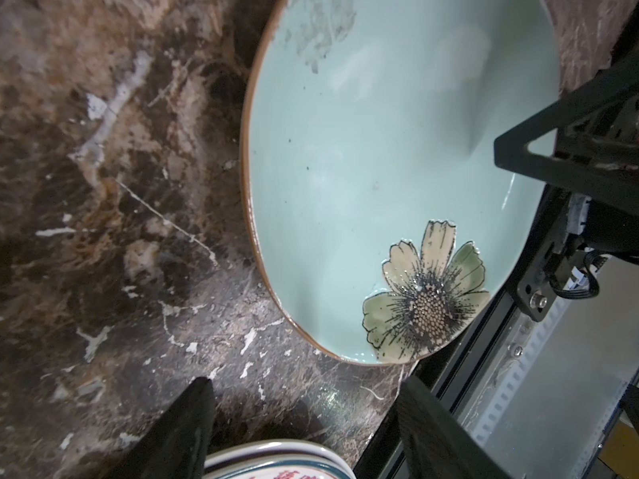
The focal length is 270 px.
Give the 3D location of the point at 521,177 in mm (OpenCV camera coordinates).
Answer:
(133, -38, 185)

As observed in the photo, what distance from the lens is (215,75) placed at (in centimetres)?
10.1

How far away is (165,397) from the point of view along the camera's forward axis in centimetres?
11.8

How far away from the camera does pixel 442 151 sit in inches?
6.25

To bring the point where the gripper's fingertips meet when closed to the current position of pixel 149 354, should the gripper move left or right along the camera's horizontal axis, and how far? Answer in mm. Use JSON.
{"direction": "left", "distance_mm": 67}

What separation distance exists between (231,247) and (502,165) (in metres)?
0.149

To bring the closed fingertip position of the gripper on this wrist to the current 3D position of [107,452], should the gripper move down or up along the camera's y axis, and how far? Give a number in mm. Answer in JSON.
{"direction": "down", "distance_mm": 35}

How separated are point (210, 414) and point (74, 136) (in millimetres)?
99

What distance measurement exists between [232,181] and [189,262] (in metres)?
0.037

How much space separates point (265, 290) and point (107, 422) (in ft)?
0.270

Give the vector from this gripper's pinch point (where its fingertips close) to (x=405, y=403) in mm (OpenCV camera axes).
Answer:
(34, 0, -3)

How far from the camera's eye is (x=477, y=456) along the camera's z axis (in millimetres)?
63

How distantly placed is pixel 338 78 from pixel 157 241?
98 millimetres

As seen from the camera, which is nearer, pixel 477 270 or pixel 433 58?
pixel 433 58

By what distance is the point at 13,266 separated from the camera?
8.4 cm

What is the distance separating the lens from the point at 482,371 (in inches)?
9.65

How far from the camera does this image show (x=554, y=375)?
12.63 inches

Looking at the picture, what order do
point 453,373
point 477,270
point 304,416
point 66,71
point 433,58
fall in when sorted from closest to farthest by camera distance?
point 66,71 → point 433,58 → point 304,416 → point 477,270 → point 453,373

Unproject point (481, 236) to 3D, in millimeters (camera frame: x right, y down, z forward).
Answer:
(108, -2, 187)

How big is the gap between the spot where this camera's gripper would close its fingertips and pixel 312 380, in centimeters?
6.8

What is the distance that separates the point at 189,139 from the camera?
10.1 cm

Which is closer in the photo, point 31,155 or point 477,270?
point 31,155

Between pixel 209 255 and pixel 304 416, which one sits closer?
pixel 209 255

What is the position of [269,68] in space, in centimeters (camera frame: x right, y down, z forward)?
(-1.7, -5.4, 8.9)

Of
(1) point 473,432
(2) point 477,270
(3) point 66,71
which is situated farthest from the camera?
(1) point 473,432

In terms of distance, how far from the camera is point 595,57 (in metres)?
0.221

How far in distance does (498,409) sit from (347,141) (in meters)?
0.292
